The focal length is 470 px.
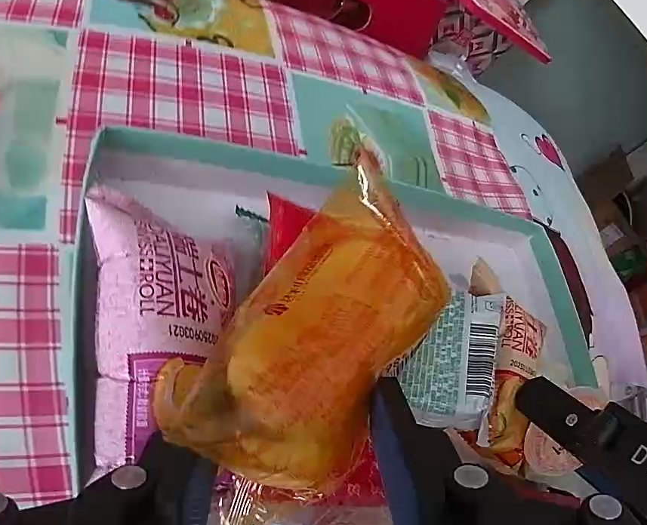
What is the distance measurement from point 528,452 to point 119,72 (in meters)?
0.274

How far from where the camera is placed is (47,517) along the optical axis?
0.065 metres

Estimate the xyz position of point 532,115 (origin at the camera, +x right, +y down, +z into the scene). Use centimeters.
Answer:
(56.0, -39.0, 110.5)

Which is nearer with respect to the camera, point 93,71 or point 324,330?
point 324,330

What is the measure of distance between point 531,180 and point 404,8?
0.218 metres

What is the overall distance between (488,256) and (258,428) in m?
0.239

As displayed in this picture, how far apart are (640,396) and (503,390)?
25.4cm

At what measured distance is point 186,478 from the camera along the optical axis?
7.9cm

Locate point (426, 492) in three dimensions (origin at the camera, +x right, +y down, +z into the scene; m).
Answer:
(0.020, 0.042, 0.077)

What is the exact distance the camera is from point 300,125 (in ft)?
0.856

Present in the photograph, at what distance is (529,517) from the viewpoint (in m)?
0.072

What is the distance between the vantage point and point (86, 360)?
0.124m

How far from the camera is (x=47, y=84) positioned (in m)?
0.179

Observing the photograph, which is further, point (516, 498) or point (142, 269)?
point (142, 269)

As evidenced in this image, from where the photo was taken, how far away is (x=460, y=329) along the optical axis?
193mm

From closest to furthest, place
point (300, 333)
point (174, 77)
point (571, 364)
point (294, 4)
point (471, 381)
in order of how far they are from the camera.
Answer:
point (300, 333), point (471, 381), point (174, 77), point (571, 364), point (294, 4)

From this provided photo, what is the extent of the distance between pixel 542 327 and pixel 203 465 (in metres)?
0.196

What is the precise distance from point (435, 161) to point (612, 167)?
1407mm

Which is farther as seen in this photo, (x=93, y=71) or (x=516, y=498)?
(x=93, y=71)

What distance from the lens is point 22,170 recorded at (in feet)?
0.530

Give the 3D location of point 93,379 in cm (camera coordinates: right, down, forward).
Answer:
(-6.7, 3.4, 12.1)

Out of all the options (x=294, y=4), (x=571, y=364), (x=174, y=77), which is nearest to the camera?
(x=174, y=77)

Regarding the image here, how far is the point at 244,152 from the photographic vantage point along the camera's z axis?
19.4 cm
